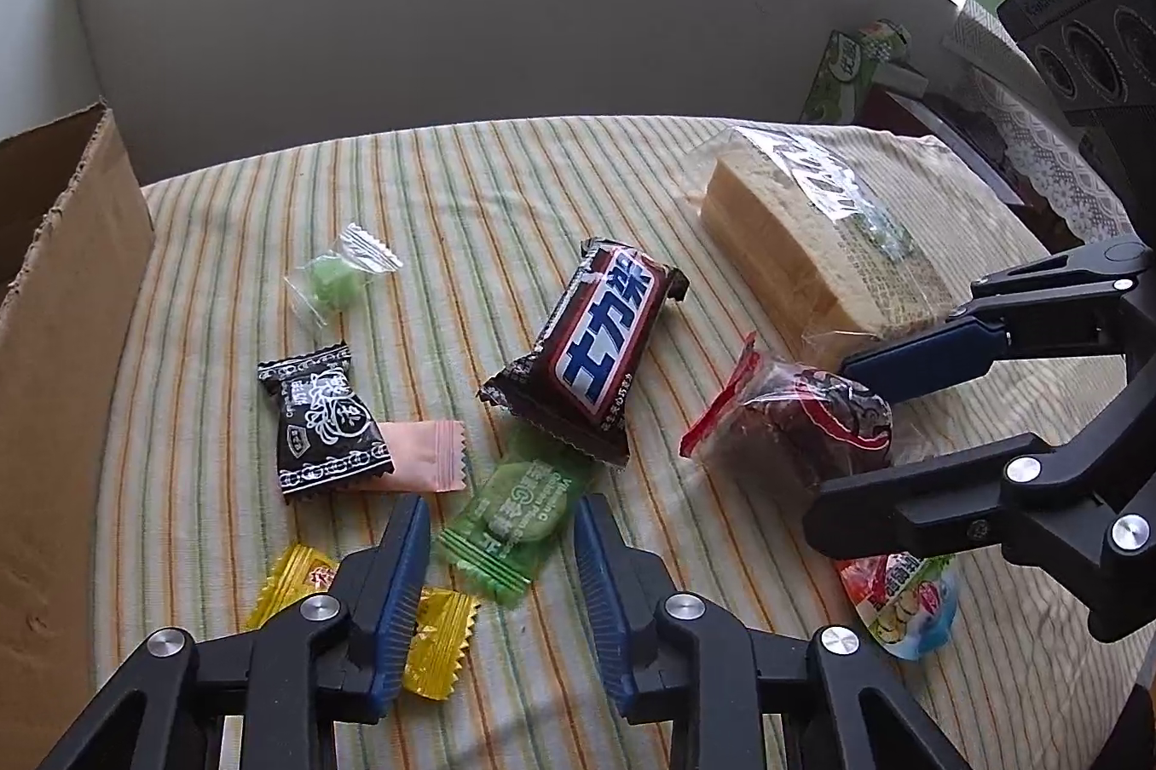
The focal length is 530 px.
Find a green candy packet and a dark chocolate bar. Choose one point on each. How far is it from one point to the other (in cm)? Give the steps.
Green candy packet: pixel (505, 531), depth: about 12.2 cm
Dark chocolate bar: pixel (571, 386), depth: about 13.2 cm
Difference across the image: about 3.9 cm
Depth difference = 13.2 - 12.2 = 1.0 cm
Straight-line distance = sqrt(difference across the image^2 + depth difference^2) = sqrt(3.9^2 + 1.0^2) = 4.0 cm
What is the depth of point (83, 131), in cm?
13.7
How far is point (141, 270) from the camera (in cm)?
16.5
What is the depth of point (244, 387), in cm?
14.3
